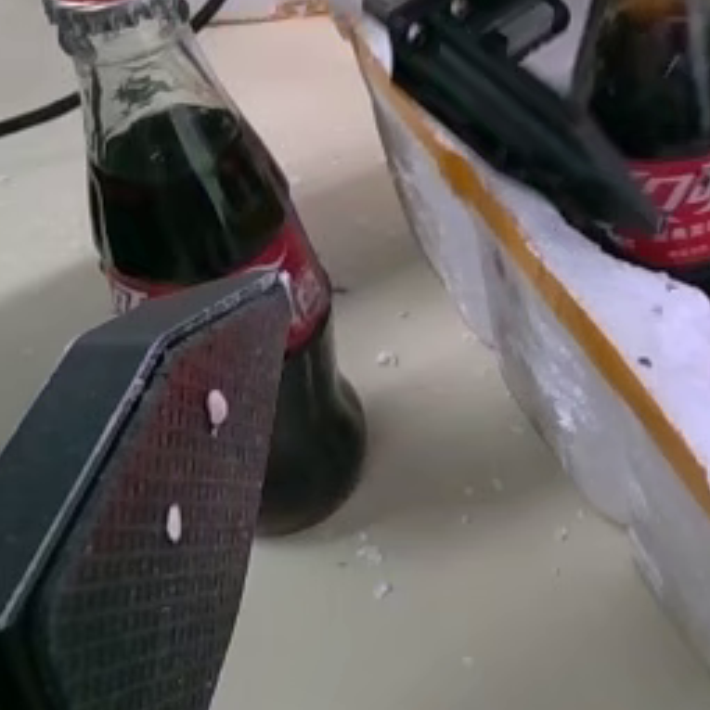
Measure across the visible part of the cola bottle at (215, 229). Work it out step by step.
True span ~ 4.8 cm
Edges: (108, 277), (289, 197)
Span in the image = sqrt((289 - 108)**2 + (277 - 197)**2) = 198 px
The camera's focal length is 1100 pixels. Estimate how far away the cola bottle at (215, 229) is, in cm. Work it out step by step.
Distance = focal length * true span / span in the image = 1100 * 4.8 / 198 = 26.7 cm
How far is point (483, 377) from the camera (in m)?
0.37
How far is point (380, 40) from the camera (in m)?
0.30
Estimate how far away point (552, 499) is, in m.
0.34
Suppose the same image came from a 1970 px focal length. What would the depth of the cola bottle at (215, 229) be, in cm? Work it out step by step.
Distance = focal length * true span / span in the image = 1970 * 4.8 / 198 = 47.8 cm
